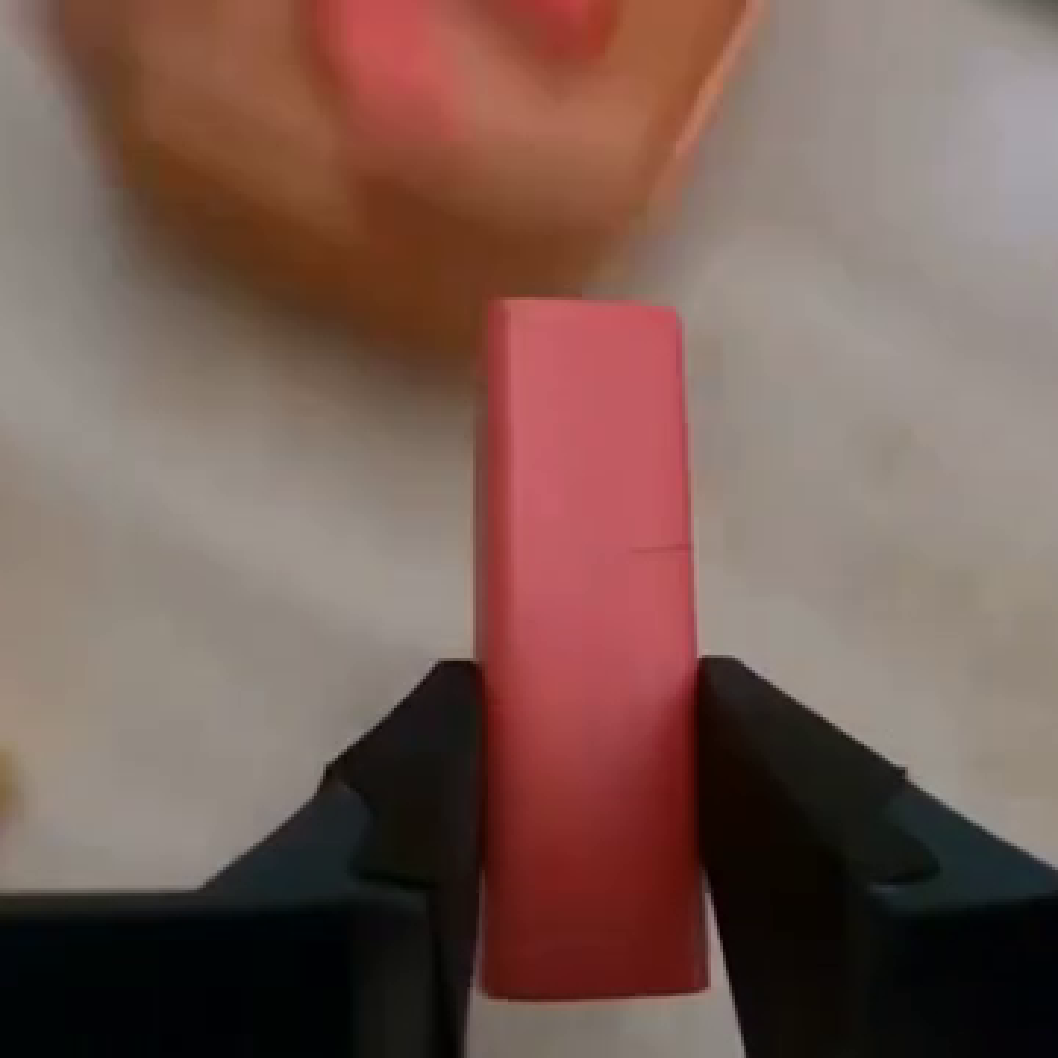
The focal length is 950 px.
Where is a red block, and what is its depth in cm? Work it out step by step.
Pixel: (586, 589)
Edge pixels: (584, 299), (596, 999)
Span in the image = √((596 - 584)² + (999 - 299)²) = 700 px
Actual span ≈ 7.1 cm
Depth = focal length · actual span / span in the image = 950 · 7.1 / 700 = 9.6 cm
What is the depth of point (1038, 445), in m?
0.258
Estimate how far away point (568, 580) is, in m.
0.097
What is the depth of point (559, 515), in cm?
9.9
